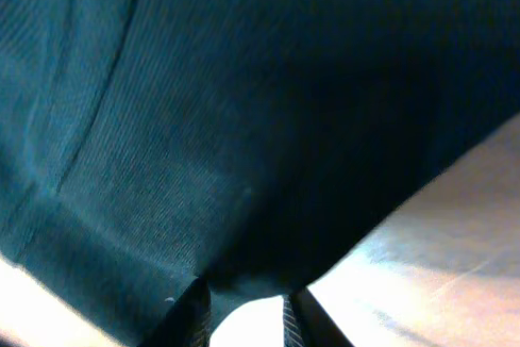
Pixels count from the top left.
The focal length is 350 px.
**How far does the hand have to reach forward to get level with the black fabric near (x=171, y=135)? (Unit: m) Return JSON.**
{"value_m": 0.032}

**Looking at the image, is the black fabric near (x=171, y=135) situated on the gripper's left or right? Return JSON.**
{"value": "left"}

